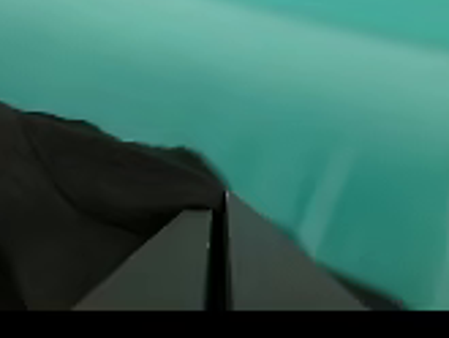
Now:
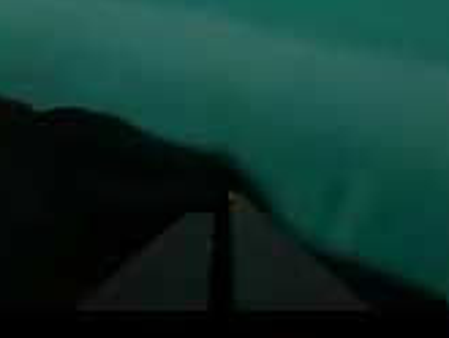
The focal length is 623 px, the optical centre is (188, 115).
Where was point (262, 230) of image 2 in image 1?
on the gripper
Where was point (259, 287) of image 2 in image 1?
on the gripper
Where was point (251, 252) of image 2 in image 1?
on the gripper
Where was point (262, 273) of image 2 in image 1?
on the gripper
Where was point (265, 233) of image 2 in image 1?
on the gripper
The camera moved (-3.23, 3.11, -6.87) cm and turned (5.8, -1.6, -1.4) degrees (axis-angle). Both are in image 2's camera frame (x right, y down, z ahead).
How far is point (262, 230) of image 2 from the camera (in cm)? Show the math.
In image 1: it moves with the camera, so can't triangulate
Depth: about 13.9 cm
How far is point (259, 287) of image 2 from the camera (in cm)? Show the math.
In image 1: it moves with the camera, so can't triangulate
Depth: about 11.2 cm
